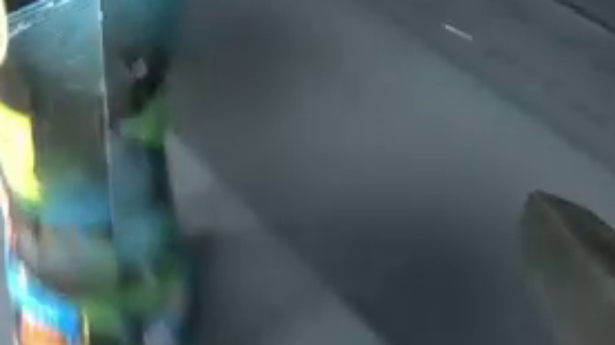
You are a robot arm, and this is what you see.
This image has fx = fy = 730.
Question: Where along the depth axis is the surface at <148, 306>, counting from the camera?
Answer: 22.2 cm, roughly.

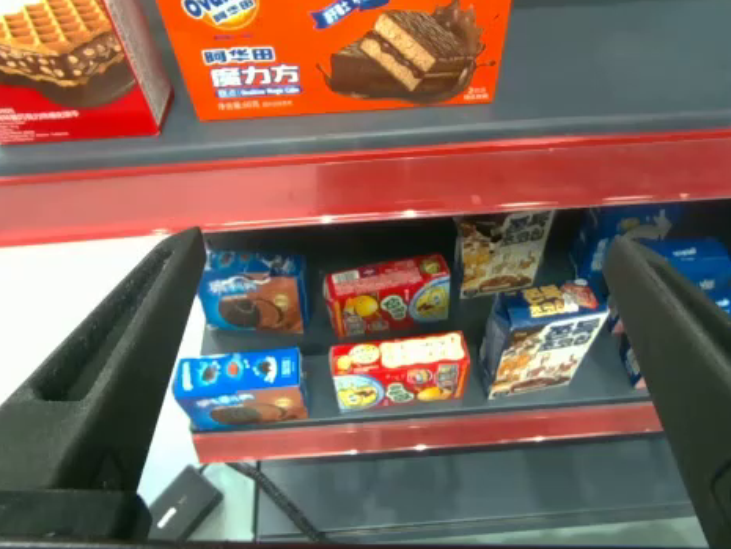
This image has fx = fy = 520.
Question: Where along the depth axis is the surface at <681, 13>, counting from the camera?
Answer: 36.2 cm, roughly.

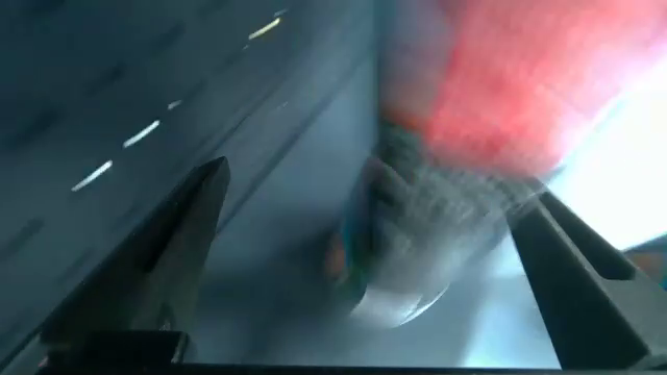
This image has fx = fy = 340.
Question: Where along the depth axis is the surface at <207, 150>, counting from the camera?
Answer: 15.3 cm, roughly.

